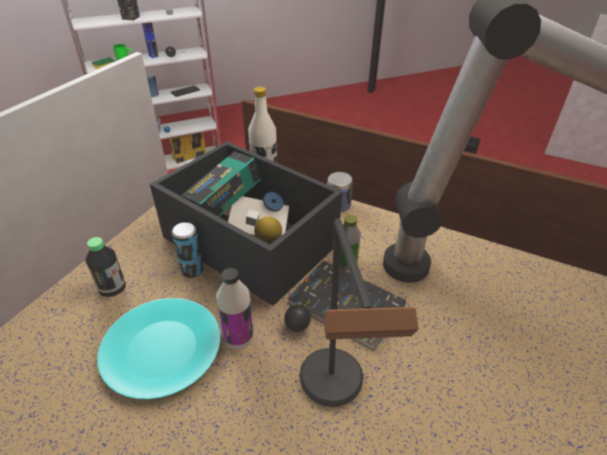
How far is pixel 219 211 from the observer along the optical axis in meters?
1.106

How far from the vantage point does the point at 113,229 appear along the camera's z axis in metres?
1.512

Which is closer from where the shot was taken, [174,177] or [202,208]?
[202,208]

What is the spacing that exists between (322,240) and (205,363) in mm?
392

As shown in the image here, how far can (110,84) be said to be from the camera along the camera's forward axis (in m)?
1.324

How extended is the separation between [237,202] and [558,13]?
4.504 m

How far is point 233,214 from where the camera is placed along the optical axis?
1126 mm

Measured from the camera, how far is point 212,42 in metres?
3.239

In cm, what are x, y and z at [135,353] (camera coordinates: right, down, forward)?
(-34.0, 25.6, 92.4)

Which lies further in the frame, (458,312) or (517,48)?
(458,312)

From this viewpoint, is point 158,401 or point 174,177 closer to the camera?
point 158,401

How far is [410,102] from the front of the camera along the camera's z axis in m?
3.619

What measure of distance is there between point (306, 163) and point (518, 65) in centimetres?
354.6

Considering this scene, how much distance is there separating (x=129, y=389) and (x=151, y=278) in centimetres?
29.9

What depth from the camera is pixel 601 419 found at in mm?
829

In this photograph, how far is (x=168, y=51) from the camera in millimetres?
2472

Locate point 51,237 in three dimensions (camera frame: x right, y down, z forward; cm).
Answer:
(-71.9, 2.9, 130.1)

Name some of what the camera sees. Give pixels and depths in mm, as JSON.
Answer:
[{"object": "plate", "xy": [158, 348], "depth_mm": 934}, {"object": "can", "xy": [187, 249], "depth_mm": 1027}]
